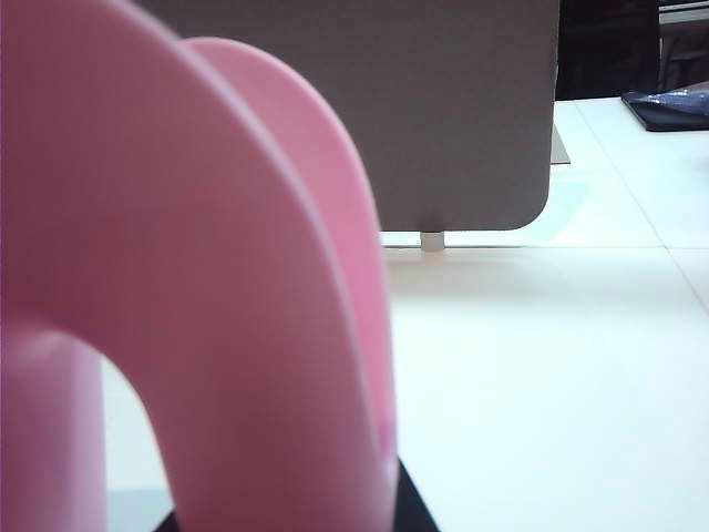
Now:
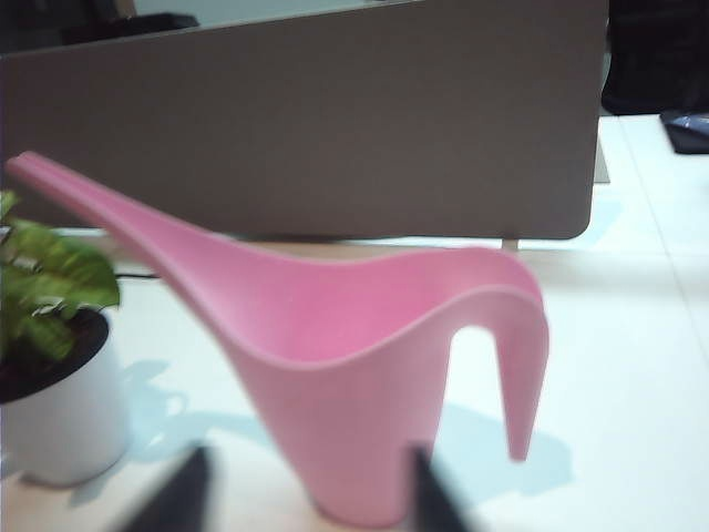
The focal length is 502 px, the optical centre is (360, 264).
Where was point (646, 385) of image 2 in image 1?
[676, 488]
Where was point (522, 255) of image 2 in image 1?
[450, 254]
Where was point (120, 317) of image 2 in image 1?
out of view
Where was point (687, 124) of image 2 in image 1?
[657, 100]
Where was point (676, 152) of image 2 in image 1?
[647, 130]
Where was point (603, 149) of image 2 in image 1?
[558, 130]
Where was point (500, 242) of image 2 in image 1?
[417, 236]
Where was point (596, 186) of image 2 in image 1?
[554, 167]
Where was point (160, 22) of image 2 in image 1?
out of view
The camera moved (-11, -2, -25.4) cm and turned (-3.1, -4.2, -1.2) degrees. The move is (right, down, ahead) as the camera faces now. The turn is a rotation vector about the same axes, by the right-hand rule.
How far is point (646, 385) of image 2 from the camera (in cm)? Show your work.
Match in image 1: (676, 488)
Lens distortion: small
Corrected for the turn = (676, 488) rotated by (3.1, 4.2, 1.2) degrees = (717, 473)
Shift in y = 473 − 385 = 88 px
Pixels from centre = 473 − 264 = 209 px
Depth = (focal length × move down − pixels from centre × move ahead) / shift = (502 × (-2) − 209 × (-25.4)) / 88 = (-1004 − (-5308.6)) / 88 = 4304.6 / 88 = 48.9 cm
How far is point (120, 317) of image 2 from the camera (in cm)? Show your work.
Match in image 1: out of view, so can't triangulate
Estimated depth ≈ 72.1 cm
